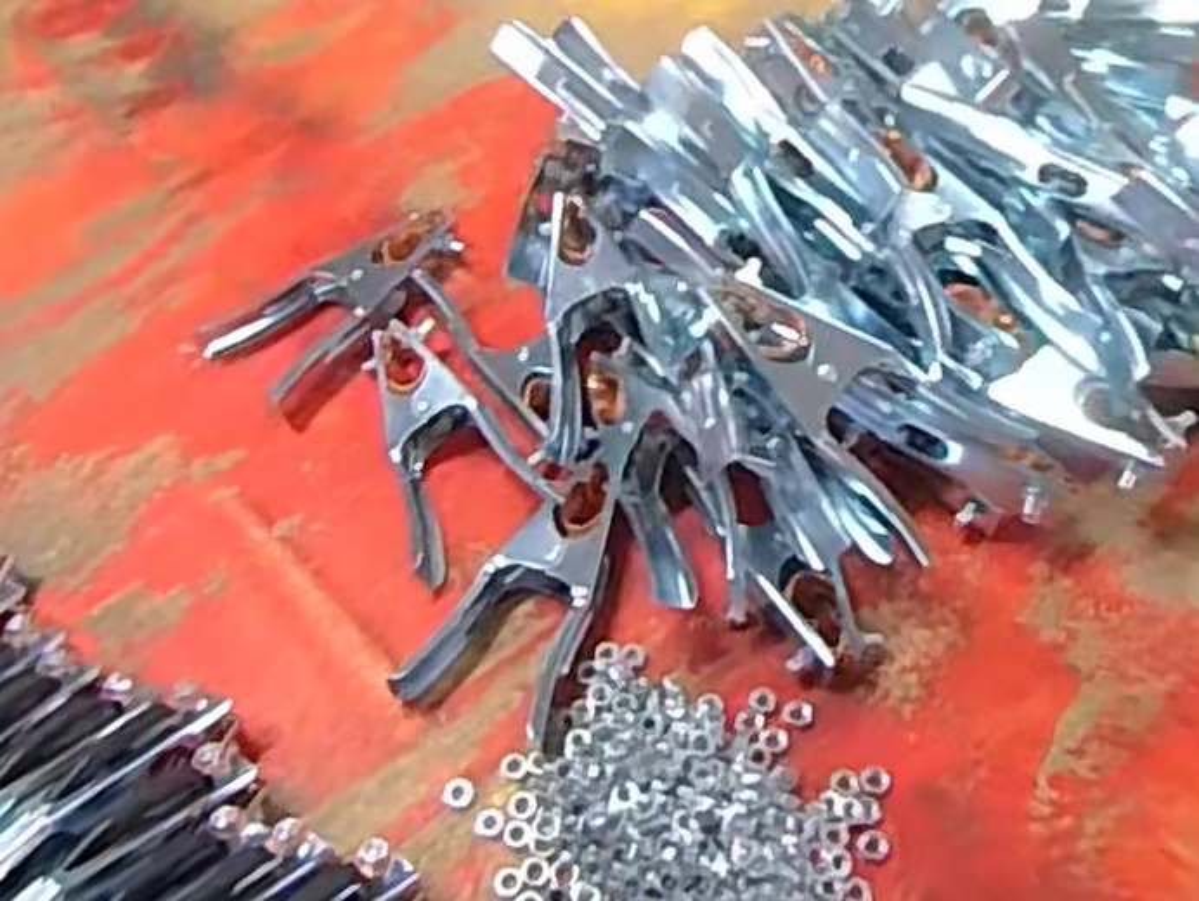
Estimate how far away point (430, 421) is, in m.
0.642
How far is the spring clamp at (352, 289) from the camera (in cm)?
72.9
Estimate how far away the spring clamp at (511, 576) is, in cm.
60.5
